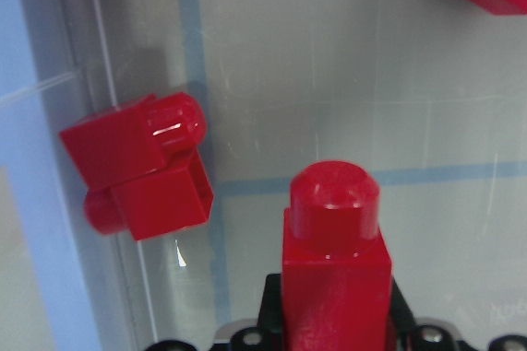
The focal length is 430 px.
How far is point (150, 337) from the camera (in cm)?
26.9
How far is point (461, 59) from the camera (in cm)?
23.3
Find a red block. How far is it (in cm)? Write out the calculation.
Location: (337, 262)
Opposite edges: (282, 263), (391, 263)
Apparent span = 391 - 282 = 109 px
Actual span: about 3.1 cm
Depth = focal length * actual span / apparent span = 430 * 3.1 / 109 = 12.2 cm
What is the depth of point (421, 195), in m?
0.257
